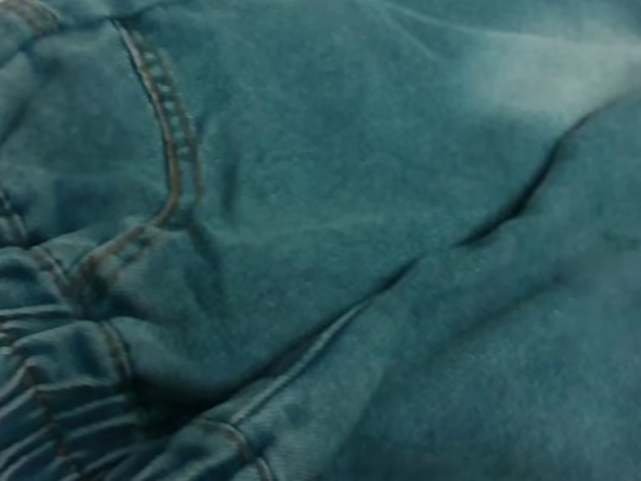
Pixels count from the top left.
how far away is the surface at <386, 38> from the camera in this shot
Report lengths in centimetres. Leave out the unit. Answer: 34.5
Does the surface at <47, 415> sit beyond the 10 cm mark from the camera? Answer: Yes
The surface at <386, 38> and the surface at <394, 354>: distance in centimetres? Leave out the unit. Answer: 13.9
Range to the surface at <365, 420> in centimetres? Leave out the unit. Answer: 23.5
